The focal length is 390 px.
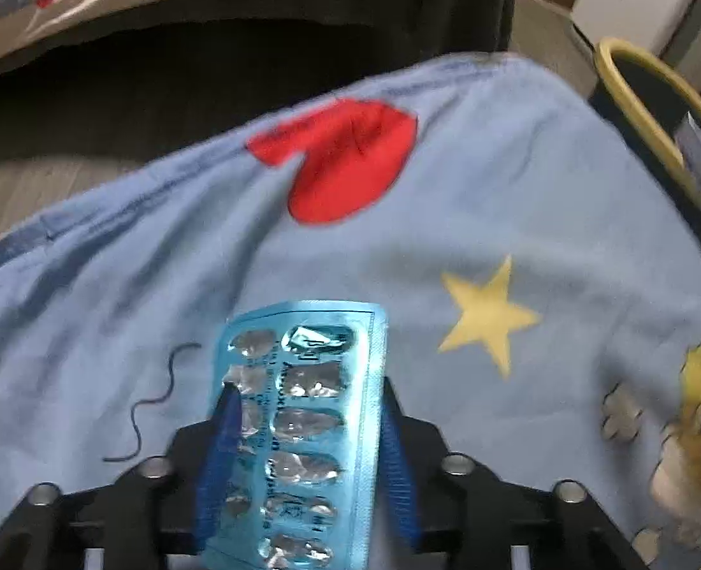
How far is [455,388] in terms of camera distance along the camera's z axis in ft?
0.490

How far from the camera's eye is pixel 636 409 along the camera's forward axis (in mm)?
156

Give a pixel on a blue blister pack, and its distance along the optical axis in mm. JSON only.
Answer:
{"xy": [303, 449], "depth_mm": 102}

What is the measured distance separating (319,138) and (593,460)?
7.80 inches

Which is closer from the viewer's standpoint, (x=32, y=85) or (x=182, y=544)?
(x=182, y=544)

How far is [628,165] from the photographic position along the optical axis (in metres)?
0.228

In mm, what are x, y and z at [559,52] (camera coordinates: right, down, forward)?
(566, -604, 792)

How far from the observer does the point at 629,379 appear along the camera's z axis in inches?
6.41

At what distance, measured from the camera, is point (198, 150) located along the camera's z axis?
16.7cm

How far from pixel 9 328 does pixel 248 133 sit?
0.141 m

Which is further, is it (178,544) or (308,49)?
(308,49)

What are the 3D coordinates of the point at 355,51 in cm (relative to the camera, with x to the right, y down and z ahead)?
(1.9, -40.6, 60.1)

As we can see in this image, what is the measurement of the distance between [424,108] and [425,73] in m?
0.037

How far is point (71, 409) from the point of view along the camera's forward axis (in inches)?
4.63

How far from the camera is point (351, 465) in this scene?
9.7cm

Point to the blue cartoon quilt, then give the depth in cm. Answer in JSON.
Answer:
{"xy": [468, 232], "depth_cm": 17.9}

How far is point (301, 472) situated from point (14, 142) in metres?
0.703

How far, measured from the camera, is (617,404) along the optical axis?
15.6cm
